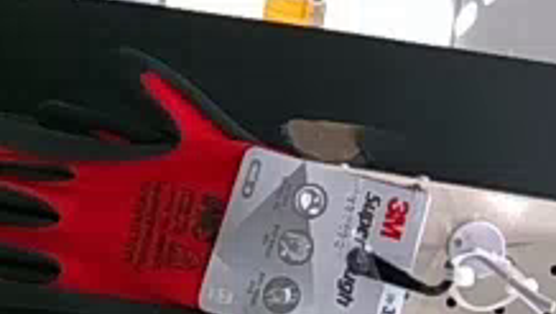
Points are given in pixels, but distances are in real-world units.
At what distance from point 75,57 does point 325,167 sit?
0.798 feet

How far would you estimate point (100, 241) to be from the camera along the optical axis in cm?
25.1

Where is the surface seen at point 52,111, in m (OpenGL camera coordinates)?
(-0.108, 0.022, -0.279)

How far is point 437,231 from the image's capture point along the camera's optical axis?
12.60 inches

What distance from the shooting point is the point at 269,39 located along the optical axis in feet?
1.285

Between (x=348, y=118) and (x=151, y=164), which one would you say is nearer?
(x=151, y=164)

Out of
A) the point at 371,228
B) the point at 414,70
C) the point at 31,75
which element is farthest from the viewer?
the point at 31,75

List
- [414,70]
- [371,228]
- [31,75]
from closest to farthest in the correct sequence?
[371,228], [414,70], [31,75]

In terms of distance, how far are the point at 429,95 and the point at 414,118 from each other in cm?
1.9

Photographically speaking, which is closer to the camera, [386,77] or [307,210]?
[307,210]

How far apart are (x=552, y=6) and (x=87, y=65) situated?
101.51 inches

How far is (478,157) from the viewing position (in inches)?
14.54

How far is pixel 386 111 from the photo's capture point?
37.9 cm

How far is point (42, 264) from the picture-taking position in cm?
25.2

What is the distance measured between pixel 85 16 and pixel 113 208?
20.8cm

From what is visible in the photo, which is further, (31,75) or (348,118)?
(31,75)

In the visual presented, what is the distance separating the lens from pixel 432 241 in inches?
12.61

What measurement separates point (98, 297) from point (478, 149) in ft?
0.841

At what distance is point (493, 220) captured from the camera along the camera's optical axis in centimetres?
31.6

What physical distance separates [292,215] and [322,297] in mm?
38

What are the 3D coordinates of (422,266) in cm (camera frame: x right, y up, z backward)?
(8.6, -6.6, -32.1)

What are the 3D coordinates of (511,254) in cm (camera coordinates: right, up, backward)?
(13.9, -5.8, -31.4)

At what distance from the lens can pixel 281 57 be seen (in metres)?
0.390
